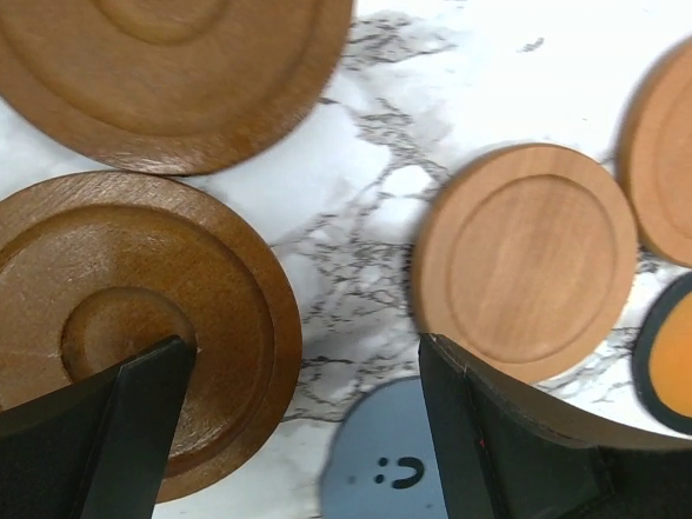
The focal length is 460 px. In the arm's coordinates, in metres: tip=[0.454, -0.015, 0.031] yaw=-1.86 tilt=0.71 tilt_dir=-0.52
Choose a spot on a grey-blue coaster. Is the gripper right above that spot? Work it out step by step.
Grey-blue coaster: pixel (383, 501)
Where the gripper would land: (300, 339)
Gap right in the picture: about 0.035 m
Gap up in the picture: about -0.074 m
Picture right, in the arm's axes = (cos(yaw), sin(yaw)) = (cos(-1.86), sin(-1.86)) = (-0.285, -0.958)
Picture up, in the arm's axes = (-sin(yaw), cos(yaw)) = (0.958, -0.285)
Move = gap right * picture right + gap up * picture up = 0.035 * (-0.285, -0.958) + (-0.074) * (0.958, -0.285) = (-0.081, -0.012) m
Goal = tip + move = (0.454, -0.015) + (-0.081, -0.012) = (0.373, -0.027) m
Distance to move = sqrt((-0.081)^2 + (-0.012)^2) = 0.082 m
Lined up (within 0.02 m)? 0.082 >= 0.02, so no
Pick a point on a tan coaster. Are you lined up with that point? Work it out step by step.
Tan coaster: pixel (152, 86)
Where the gripper would land: (300, 339)
Gap right in the picture: about -0.042 m
Gap up in the picture: about 0.077 m
Picture right, in the arm's axes = (cos(yaw), sin(yaw)) = (cos(-1.86), sin(-1.86)) = (-0.285, -0.958)
Picture up, in the arm's axes = (-sin(yaw), cos(yaw)) = (0.958, -0.285)
Move = gap right * picture right + gap up * picture up = -0.042 * (-0.285, -0.958) + 0.077 * (0.958, -0.285) = (0.086, 0.018) m
Goal = tip + move = (0.454, -0.015) + (0.086, 0.018) = (0.540, 0.003) m
Distance to move = sqrt(0.086^2 + 0.018^2) = 0.088 m
Lined up (within 0.02 m)? 0.088 >= 0.02, so no
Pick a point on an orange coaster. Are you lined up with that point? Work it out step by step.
Orange coaster: pixel (524, 263)
Where the gripper would land: (300, 339)
Gap right in the picture: about 0.083 m
Gap up in the picture: about 0.023 m
Picture right, in the arm's axes = (cos(yaw), sin(yaw)) = (cos(-1.86), sin(-1.86)) = (-0.285, -0.958)
Picture up, in the arm's axes = (-sin(yaw), cos(yaw)) = (0.958, -0.285)
Move = gap right * picture right + gap up * picture up = 0.083 * (-0.285, -0.958) + 0.023 * (0.958, -0.285) = (-0.002, -0.086) m
Goal = tip + move = (0.454, -0.015) + (-0.002, -0.086) = (0.452, -0.101) m
Distance to move = sqrt((-0.002)^2 + (-0.086)^2) = 0.086 m
Lined up (within 0.02 m)? 0.086 >= 0.02, so no
